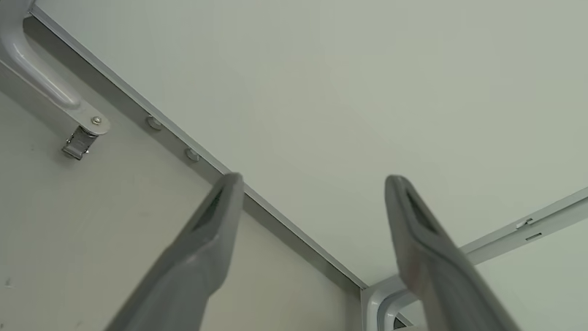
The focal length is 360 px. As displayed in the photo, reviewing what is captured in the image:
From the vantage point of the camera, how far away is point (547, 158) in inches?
25.04

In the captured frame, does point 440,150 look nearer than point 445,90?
No

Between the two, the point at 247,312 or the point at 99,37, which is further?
the point at 247,312

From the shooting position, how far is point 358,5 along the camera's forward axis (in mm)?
520

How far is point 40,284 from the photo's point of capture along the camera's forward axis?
446mm

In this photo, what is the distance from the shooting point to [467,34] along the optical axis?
1.733 ft

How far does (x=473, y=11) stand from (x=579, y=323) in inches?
34.30

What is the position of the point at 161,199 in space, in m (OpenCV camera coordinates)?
(-0.242, 0.061, 0.657)

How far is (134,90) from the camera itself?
63.9 centimetres

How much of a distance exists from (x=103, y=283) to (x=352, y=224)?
0.483m

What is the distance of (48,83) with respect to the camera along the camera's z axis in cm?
50.3

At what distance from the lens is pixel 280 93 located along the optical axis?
615mm

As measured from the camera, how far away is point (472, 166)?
0.665m

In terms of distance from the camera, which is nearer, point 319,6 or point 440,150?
point 319,6

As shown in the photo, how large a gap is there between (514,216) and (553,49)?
0.350 meters

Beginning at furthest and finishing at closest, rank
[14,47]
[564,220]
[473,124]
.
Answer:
1. [564,220]
2. [473,124]
3. [14,47]

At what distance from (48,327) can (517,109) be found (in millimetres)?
751

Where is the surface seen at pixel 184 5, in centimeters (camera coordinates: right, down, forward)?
(-16.6, -24.3, 54.4)

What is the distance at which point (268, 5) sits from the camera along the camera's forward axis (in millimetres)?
532

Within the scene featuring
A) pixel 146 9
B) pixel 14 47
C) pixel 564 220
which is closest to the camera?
pixel 14 47

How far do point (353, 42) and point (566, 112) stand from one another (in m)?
0.380

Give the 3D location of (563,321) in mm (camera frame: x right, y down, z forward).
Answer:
(692, 401, 880)

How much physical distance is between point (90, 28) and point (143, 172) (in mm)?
253
